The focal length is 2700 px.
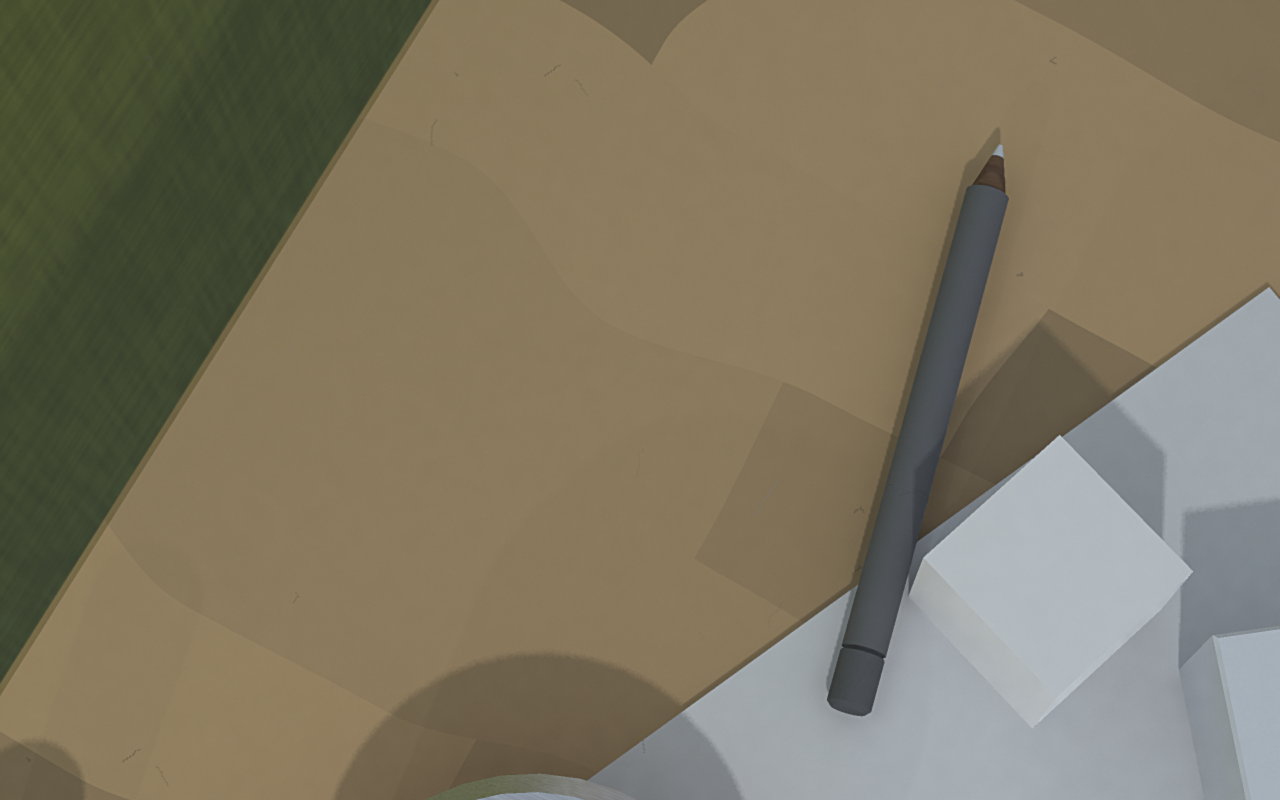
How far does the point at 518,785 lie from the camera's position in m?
0.501

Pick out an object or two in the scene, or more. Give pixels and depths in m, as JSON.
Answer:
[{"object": "cube", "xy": [1046, 581], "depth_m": 0.508}]

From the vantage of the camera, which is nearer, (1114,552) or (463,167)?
(1114,552)

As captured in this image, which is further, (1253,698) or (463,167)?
(463,167)

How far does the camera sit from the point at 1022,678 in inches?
20.19

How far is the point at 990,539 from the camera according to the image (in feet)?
1.673

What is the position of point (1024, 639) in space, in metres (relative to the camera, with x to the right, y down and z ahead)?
(0.072, 0.045, 0.505)

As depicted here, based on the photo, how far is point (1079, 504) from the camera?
512 mm

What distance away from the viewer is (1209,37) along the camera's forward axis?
57.9 cm

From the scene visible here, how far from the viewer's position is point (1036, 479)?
1.683 feet

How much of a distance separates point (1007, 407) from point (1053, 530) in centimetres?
5.2

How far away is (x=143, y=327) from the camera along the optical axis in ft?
3.353

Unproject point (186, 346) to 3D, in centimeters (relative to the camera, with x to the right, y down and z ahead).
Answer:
(-18.1, -2.1, 108.0)

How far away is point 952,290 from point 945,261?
0.015m

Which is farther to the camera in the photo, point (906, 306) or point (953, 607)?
point (906, 306)

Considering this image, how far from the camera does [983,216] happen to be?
556 mm

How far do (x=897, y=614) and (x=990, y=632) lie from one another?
34mm

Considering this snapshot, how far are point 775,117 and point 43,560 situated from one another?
554 millimetres
